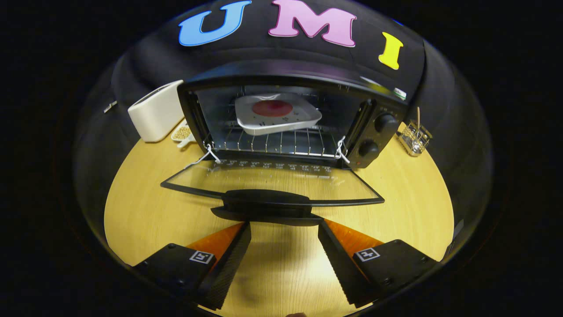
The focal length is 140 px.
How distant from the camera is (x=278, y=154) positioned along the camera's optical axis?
23.8 cm

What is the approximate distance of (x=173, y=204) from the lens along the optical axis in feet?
0.658

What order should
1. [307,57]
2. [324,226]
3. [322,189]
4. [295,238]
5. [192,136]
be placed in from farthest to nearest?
[307,57], [192,136], [322,189], [295,238], [324,226]

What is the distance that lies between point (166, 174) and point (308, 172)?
0.307m

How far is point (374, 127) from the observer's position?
0.605 ft

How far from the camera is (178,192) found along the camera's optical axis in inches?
8.68

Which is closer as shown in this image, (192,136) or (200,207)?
(200,207)

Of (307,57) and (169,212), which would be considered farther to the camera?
(307,57)

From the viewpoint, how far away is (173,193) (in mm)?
215

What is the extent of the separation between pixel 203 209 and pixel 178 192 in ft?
0.248

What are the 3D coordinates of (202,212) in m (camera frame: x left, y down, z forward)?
(0.139, 0.093, 0.200)

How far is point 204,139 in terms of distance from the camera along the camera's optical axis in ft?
0.692

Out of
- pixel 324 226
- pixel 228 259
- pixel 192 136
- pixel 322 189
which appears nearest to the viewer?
pixel 228 259

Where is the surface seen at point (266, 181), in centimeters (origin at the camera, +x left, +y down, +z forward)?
(3.3, 3.5, 25.0)

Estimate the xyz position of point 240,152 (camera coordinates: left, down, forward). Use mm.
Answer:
(76, -24, 235)

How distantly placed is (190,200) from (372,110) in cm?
33.9

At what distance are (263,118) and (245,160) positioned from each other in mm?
92

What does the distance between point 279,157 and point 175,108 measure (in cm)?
38.4

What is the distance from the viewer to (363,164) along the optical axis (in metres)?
0.253

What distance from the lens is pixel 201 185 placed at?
22.3 cm

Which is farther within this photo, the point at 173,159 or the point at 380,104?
the point at 173,159

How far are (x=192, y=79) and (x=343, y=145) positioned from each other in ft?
0.842

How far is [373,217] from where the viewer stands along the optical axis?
0.206 m
